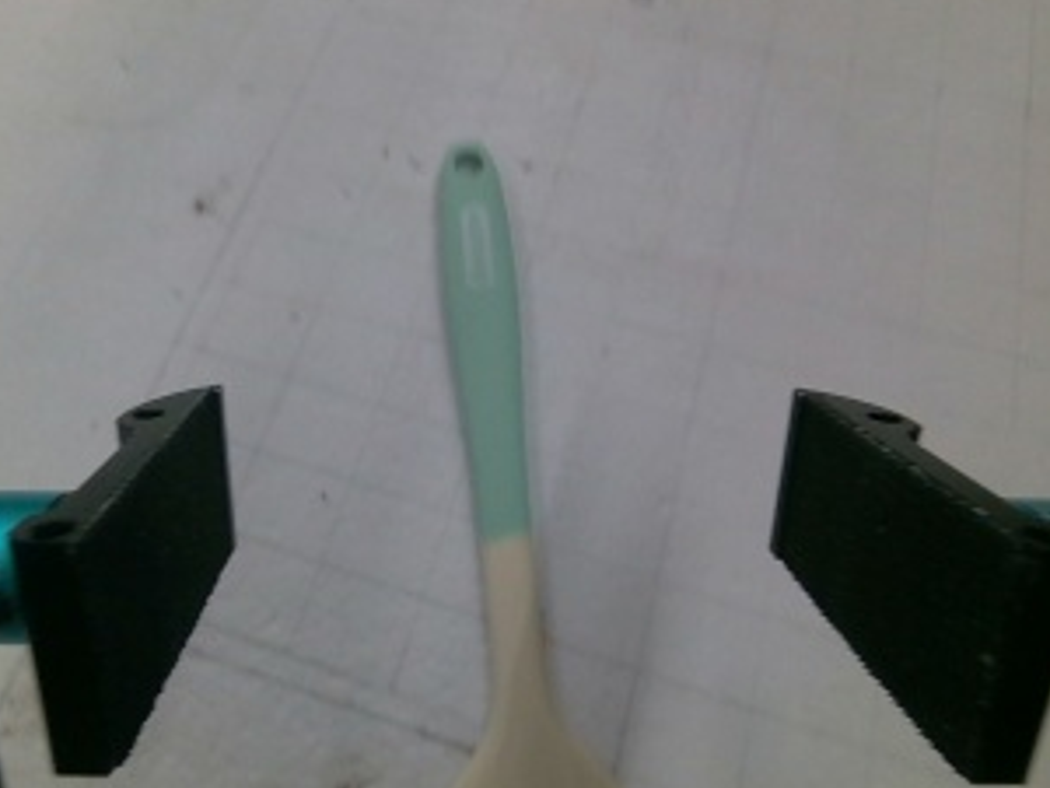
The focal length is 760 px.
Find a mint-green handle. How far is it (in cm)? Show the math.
Position in the image: (477, 281)
Endpoints: (449, 344), (518, 340)
Span in pixels = √((518 - 449)² + (344 - 340)²) = 69 px
Physical span ≈ 1.7 cm
Distance from the camera = focal length × physical span / span in pixels = 760 × 1.7 / 69 = 18.7 cm
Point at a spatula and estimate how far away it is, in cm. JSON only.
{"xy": [537, 772], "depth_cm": 15.0}
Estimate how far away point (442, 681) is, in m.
0.158
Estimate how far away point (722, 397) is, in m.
0.180
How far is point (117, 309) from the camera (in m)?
0.193
